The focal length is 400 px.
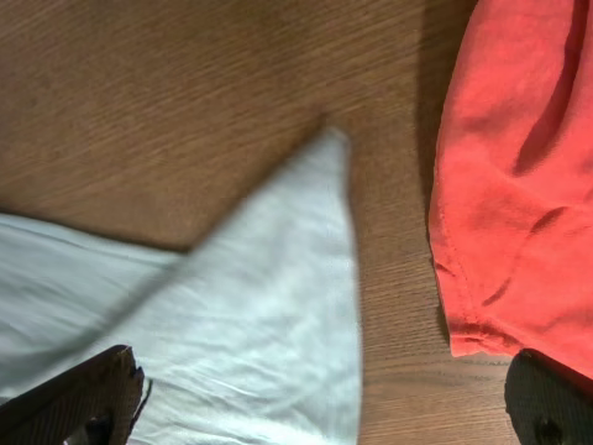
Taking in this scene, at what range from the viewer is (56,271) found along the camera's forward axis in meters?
0.280

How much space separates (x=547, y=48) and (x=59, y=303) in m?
0.319

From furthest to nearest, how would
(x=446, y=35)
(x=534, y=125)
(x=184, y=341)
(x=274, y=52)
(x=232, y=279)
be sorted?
(x=184, y=341) → (x=232, y=279) → (x=274, y=52) → (x=446, y=35) → (x=534, y=125)

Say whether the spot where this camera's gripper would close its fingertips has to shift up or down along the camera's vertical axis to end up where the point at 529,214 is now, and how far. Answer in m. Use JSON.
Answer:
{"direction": "up", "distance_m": 0.038}

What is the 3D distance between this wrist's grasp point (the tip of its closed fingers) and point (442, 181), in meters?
0.118

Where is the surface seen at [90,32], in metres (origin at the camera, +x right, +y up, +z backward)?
(-0.112, 0.103, -0.224)

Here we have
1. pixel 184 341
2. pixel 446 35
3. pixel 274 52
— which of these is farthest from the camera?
pixel 184 341

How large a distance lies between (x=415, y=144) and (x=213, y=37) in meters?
0.116

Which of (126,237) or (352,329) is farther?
(126,237)

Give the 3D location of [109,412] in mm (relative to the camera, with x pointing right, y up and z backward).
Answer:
(-39, -39, -86)

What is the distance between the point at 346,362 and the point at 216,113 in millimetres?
163

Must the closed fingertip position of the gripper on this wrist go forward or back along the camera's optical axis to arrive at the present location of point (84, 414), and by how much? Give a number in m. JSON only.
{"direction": "back", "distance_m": 0.017}

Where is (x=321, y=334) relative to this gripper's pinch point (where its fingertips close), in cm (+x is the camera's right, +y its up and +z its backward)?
(1.0, -3.3, -14.6)

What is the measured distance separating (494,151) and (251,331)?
6.84 inches

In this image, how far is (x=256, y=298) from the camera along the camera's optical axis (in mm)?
245

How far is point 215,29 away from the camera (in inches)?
8.09

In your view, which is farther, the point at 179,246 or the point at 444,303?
the point at 179,246

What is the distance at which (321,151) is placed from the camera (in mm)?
209

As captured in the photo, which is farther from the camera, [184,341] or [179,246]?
[184,341]

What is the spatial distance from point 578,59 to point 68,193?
27.7 cm

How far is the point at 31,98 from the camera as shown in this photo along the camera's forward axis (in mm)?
246

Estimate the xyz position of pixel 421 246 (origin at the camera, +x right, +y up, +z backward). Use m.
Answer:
(0.067, -0.013, -0.210)

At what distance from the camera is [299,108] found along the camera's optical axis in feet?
0.675

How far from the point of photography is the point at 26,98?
9.72 inches

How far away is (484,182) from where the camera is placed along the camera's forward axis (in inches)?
6.71

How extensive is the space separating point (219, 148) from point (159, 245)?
0.074 meters

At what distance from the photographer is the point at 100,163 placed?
0.246m
